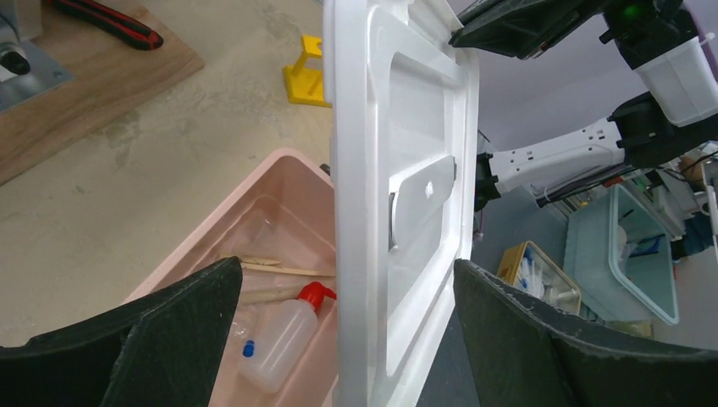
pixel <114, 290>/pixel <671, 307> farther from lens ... pixel <671, 307>
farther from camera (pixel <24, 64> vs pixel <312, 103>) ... pixel <312, 103>
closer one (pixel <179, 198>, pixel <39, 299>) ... pixel <39, 299>
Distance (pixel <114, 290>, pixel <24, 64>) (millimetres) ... 282
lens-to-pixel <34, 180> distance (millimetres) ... 425
